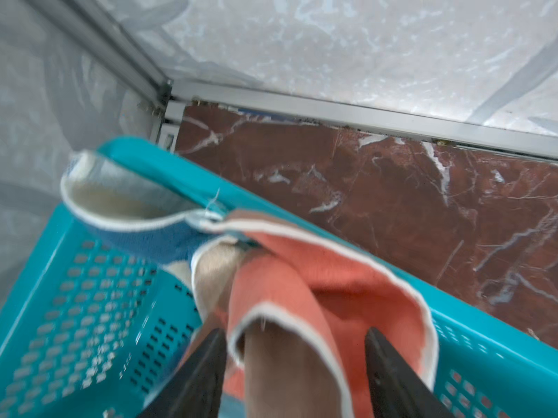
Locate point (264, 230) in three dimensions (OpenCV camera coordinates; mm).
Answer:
(-7, 11, 125)

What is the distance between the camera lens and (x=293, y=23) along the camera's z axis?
7.63 inches

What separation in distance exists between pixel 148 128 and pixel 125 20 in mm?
112

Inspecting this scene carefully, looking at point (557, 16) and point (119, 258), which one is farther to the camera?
point (119, 258)

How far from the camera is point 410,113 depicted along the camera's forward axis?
0.852ft

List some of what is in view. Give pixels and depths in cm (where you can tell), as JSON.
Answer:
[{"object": "blue towel", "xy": [154, 239], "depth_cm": 17.6}, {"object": "coral towel", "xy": [288, 275]}]

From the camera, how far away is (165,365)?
0.25m

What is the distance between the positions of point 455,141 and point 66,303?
381 millimetres

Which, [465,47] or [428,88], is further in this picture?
[428,88]

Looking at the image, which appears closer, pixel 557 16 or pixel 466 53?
pixel 557 16

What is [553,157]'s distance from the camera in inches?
8.78

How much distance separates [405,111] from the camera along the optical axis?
26.0 cm

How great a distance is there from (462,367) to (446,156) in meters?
0.18

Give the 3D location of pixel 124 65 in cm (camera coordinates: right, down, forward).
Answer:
(-16.8, -14.7, 27.0)

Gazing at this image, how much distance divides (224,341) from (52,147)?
27.0 centimetres

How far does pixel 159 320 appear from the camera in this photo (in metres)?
0.26

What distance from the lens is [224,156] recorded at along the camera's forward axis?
27.2cm

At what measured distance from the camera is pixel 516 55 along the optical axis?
0.17 metres
